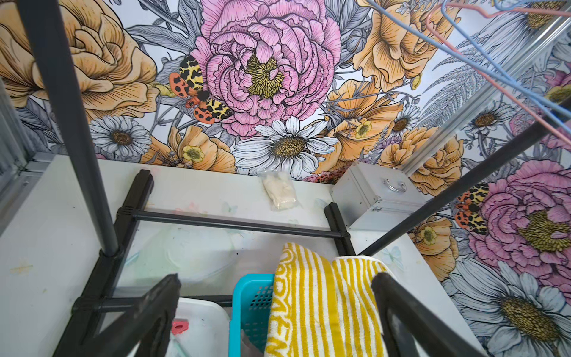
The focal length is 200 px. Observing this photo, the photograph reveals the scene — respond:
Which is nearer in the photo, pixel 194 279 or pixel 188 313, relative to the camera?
pixel 188 313

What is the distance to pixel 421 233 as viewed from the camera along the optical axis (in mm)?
808

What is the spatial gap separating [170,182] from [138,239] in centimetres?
15.9

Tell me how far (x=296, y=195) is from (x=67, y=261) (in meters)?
0.532

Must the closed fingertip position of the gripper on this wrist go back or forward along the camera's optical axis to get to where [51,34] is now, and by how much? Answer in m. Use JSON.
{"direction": "forward", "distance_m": 0.051}

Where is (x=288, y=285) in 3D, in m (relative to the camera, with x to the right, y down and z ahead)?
(0.015, 0.186, 0.354)

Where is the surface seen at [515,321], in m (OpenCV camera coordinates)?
(0.665, 0.391, 0.564)

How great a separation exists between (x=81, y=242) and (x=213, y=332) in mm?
290

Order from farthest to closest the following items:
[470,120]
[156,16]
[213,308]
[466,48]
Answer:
[470,120] → [466,48] → [156,16] → [213,308]

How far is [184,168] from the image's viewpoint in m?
0.605

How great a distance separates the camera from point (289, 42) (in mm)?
436

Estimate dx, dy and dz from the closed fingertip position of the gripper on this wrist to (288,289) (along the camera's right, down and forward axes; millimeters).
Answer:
(15, 140, 253)

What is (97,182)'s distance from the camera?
243mm

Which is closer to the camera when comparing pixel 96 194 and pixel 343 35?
pixel 96 194

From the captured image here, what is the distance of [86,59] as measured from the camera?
14.68 inches

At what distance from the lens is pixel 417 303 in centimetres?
7.3

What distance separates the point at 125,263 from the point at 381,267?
20.10 inches

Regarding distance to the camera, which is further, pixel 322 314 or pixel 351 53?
pixel 351 53

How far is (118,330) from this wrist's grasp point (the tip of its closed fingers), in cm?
6.0

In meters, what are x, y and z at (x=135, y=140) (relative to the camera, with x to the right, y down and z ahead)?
(-0.362, -0.077, 0.505)

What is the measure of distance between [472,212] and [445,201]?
44.9cm

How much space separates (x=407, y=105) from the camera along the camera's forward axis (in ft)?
2.109

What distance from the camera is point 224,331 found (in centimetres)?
33.7

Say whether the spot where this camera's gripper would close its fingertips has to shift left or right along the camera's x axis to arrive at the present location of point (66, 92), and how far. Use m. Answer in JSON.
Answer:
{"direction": "left", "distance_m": 0.183}

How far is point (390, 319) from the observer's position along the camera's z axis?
85mm

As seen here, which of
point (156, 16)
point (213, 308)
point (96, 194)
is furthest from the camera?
point (156, 16)

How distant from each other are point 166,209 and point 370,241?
63.7 centimetres
